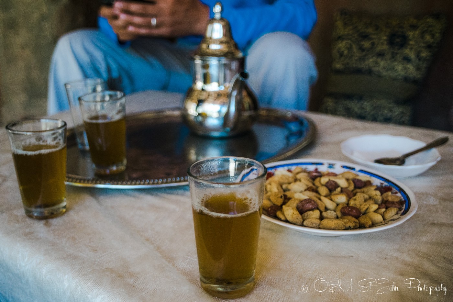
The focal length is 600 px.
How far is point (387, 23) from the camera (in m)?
1.704
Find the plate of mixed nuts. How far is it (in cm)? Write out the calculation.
Position in the image: (333, 198)
Endpoints: (265, 191), (416, 206)
Apparent size = sqrt((416 - 265)^2 + (206 - 191)^2) = 152 px
Real size ≈ 15.8 cm
Distance = focal length * real size / apparent size = 600 * 15.8 / 152 = 62.4 cm
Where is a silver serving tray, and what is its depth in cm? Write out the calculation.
Position in the image: (184, 148)
Endpoints: (68, 166), (314, 128)
Apparent size = sqrt((314 - 68)^2 + (166 - 128)^2) = 249 px
Real size ≈ 34.0 cm
Distance = focal length * real size / apparent size = 600 * 34.0 / 249 = 81.9 cm
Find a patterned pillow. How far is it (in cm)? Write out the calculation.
Position in the image: (380, 64)
Endpoints: (332, 113), (431, 14)
Apparent size = sqrt((431 - 332)^2 + (113 - 14)^2) = 140 px
Real size ≈ 39.7 cm
Distance = focal length * real size / apparent size = 600 * 39.7 / 140 = 170.1 cm
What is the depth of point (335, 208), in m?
0.618
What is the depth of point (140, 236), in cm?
61.4
